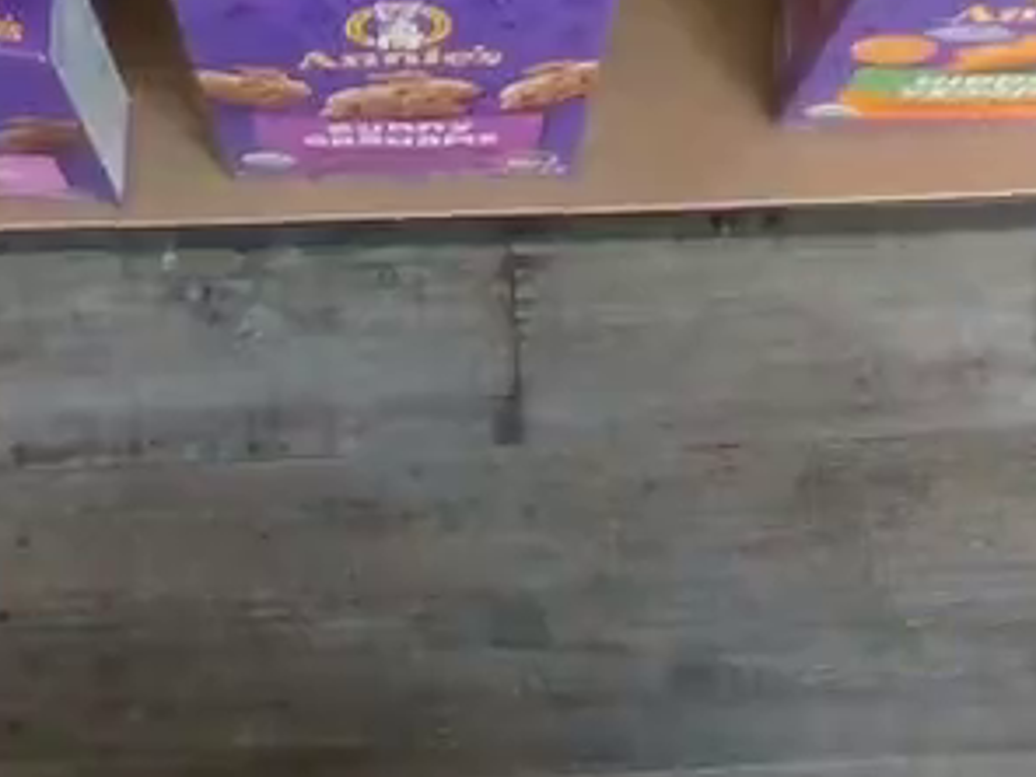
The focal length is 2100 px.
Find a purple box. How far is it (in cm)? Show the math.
Pixel: (390, 15)
Edge pixels: (176, 7), (614, 7)
Size in the image = 614 - 176 = 438 px
Actual size ≈ 13.7 cm
Distance = focal length × actual size / size in the image = 2100 × 13.7 / 438 = 65.7 cm
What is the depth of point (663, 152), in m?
0.844
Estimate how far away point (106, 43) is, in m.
0.768
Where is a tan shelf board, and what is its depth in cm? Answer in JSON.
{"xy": [687, 138], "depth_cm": 84.4}
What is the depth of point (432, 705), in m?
0.888
